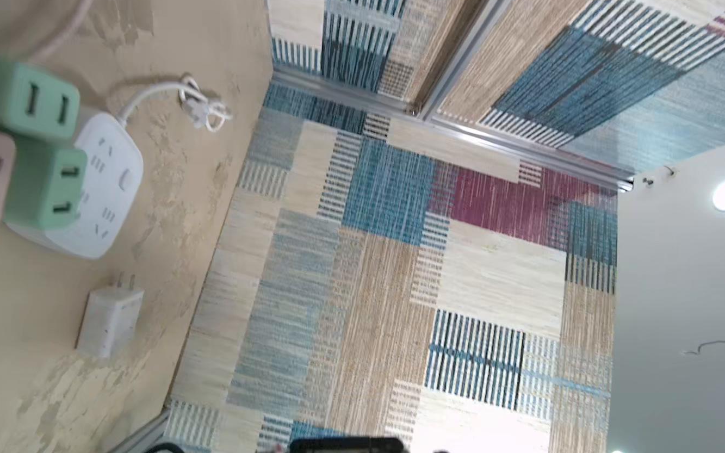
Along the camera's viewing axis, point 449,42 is 68.7 centimeters out.
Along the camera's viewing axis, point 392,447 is 18.1 centimeters out.
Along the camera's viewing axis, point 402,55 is 75.1 centimeters out.
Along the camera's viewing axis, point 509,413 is 81.5 centimeters out.
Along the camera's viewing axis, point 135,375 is 51.7 centimeters out.
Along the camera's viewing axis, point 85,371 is 38.6 centimeters out.
